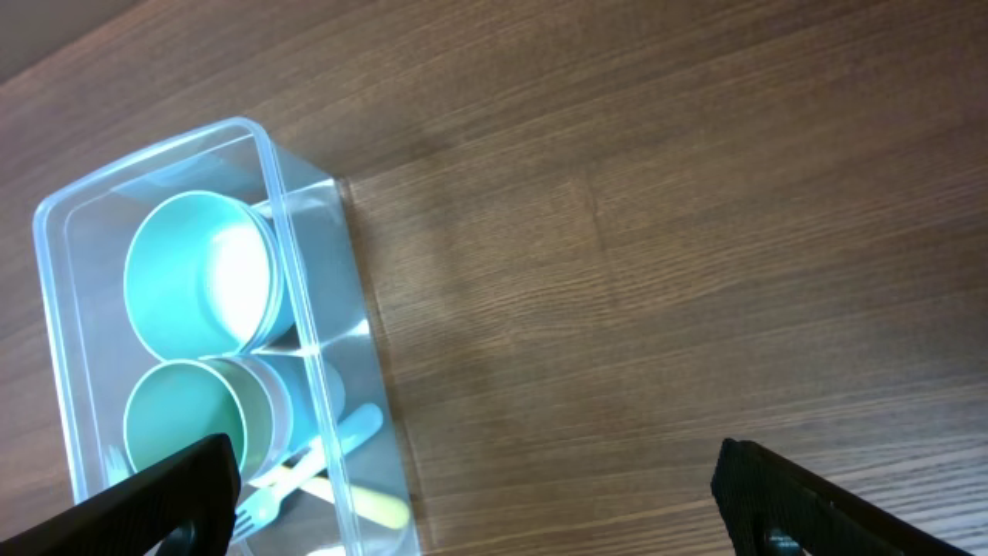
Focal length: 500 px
Is it a move to the right to line the TCP up with the green cup located at [196, 399]? Answer yes or no.
Answer: no
How far is the green cup located at [196, 399] from where the picture was taken?
Answer: About 28.7 centimetres.
